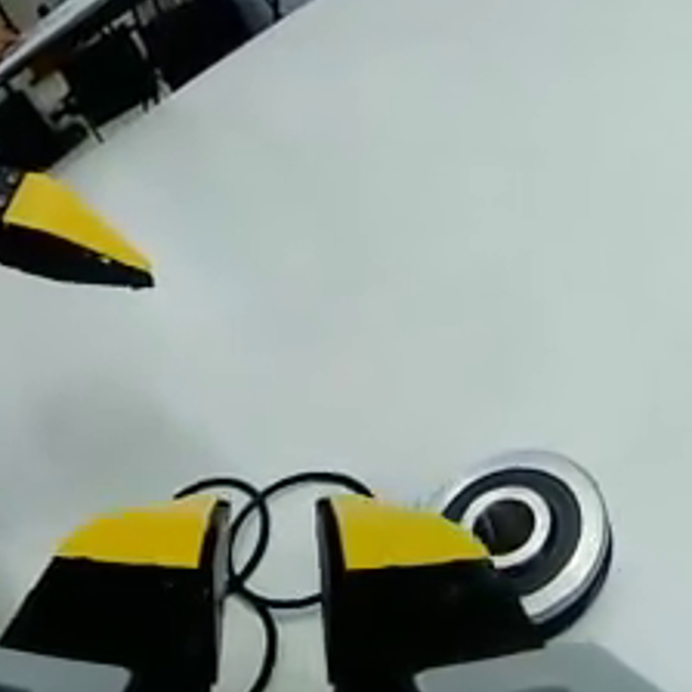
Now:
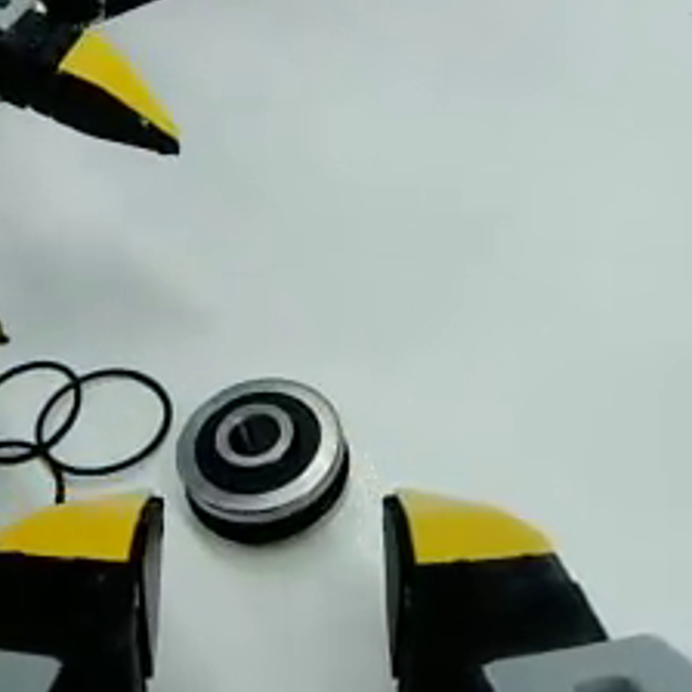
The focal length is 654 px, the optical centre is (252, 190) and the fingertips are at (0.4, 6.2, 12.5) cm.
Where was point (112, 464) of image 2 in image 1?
[300, 599]
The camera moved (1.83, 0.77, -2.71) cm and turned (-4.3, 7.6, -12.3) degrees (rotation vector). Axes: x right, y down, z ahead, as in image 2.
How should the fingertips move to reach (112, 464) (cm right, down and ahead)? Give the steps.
Match in image 1: (300, 599)
Lens distortion: too large to triangulate
Depth ≈ 17.1 cm
Right of the camera ≈ -4.0 cm
Down from the camera ≈ 7.8 cm
From the fingertips = (right, down, depth) - fingertips = (-4.0, 7.8, 17.1) - (0.4, 6.2, 12.5) = (-4.4, 1.6, 4.6) cm
Would closing now pinch that exact spot? no
